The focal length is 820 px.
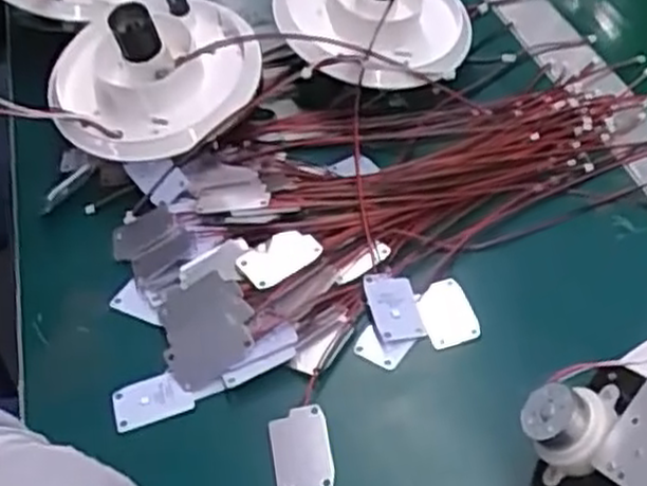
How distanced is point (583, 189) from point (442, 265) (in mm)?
101

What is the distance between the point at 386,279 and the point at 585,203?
0.128 meters

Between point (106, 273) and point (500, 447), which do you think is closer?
point (500, 447)

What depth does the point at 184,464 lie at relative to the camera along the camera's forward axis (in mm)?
372

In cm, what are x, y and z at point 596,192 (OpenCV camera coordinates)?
(15.6, -2.9, 46.0)

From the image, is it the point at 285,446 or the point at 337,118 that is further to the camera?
the point at 337,118

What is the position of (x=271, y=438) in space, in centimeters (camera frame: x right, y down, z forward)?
(-2.3, 8.8, 36.5)

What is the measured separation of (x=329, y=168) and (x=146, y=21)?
0.430ft

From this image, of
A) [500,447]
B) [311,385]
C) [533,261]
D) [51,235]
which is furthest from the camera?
[51,235]

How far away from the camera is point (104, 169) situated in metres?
0.502

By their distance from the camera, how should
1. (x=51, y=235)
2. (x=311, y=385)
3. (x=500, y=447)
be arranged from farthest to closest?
1. (x=51, y=235)
2. (x=311, y=385)
3. (x=500, y=447)

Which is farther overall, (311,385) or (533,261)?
(533,261)

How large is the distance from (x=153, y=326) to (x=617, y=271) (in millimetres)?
243

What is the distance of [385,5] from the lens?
514 millimetres

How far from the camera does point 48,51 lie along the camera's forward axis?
0.650m

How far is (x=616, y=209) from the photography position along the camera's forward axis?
17.60 inches

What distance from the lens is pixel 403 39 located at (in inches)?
20.42

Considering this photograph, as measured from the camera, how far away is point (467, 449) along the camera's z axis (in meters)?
0.354

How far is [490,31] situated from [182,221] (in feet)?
0.936

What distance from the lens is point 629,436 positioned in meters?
0.283

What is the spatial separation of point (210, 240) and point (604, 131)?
23.9cm

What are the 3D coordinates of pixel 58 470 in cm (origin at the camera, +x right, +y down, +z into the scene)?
(-9.4, 8.2, 29.7)

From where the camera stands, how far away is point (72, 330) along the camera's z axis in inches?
16.89
